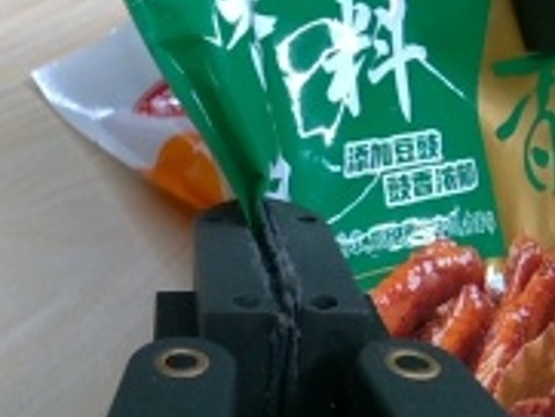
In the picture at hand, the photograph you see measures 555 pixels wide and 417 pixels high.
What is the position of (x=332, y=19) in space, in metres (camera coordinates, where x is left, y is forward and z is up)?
(-0.010, 0.135, 0.038)

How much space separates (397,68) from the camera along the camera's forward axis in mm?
148

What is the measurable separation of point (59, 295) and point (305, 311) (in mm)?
120

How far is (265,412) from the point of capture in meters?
0.083

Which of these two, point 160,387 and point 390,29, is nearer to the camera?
point 160,387

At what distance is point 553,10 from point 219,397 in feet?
0.407

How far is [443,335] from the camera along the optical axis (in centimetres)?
13.6

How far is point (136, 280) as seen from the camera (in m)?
0.197

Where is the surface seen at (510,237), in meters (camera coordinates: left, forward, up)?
(-0.052, 0.157, -0.007)

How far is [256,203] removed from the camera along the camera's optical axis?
11.7cm

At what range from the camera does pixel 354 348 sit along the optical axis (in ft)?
0.277

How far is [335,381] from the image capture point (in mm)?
84

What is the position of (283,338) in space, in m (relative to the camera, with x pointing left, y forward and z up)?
(0.000, 0.083, -0.016)

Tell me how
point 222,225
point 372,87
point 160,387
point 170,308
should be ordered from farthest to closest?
point 372,87 → point 222,225 → point 170,308 → point 160,387

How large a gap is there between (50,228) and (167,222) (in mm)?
38

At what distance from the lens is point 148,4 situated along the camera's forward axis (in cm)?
9.9

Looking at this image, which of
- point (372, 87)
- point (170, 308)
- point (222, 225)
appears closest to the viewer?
point (170, 308)

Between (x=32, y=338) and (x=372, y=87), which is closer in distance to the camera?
(x=372, y=87)

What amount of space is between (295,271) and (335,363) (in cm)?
1.4

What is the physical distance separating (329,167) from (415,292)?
0.103 ft

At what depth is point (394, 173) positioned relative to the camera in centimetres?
14.3
